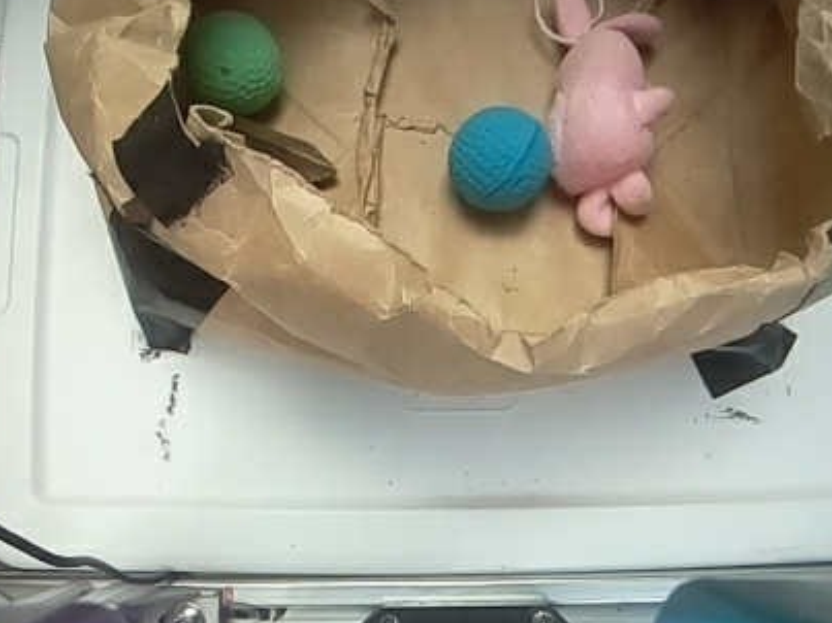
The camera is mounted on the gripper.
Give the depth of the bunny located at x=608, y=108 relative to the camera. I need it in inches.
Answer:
10.0in.
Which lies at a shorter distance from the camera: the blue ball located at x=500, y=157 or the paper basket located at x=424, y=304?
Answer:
The paper basket.
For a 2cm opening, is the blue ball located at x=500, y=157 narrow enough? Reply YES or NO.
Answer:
NO.
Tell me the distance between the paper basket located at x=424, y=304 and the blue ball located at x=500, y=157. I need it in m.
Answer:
0.126m.
